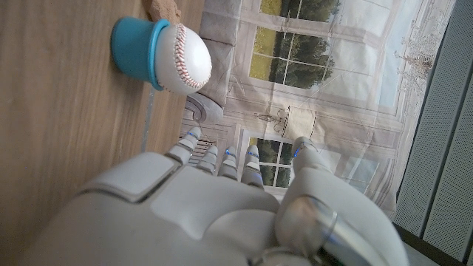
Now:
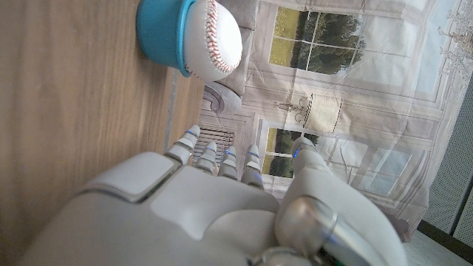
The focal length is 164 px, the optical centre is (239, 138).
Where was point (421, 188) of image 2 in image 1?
[389, 194]
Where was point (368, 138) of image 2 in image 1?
[340, 147]
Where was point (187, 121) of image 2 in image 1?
[166, 130]
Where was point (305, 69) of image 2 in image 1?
[282, 83]
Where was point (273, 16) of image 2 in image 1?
[252, 34]
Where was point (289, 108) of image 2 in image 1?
[268, 119]
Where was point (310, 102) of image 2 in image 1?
[287, 113]
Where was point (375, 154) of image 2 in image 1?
[348, 162]
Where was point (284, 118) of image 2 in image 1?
[264, 128]
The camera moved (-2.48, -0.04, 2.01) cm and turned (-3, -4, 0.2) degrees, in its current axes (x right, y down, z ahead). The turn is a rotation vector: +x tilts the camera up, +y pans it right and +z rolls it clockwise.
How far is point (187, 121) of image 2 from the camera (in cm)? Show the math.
In image 1: (166, 130)
Lens distortion: small
Without the rotation = (166, 130) rotated by (3, 4, -0.2) degrees = (179, 122)
Disparity in x = 179 - 187 = -8 px, too small to triangulate
Depth ≈ 39.3 cm
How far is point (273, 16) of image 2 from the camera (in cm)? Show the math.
In image 1: (252, 34)
Lens distortion: small, but non-square pixels can throw off triangulation
Depth ≈ 50.6 cm
